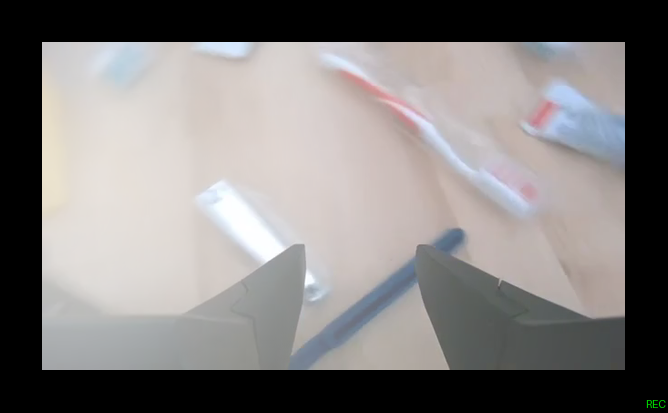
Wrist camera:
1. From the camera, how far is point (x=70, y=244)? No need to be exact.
15 cm.
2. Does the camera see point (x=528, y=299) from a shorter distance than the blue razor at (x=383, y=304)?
Yes.
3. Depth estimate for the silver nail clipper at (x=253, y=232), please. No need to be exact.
15 cm.
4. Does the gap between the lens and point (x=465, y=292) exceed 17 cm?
No.
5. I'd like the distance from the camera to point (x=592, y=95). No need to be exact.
21 cm.
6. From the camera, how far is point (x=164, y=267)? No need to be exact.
15 cm.
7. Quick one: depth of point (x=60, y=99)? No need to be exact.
19 cm.
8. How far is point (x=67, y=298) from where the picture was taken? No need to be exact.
14 cm.
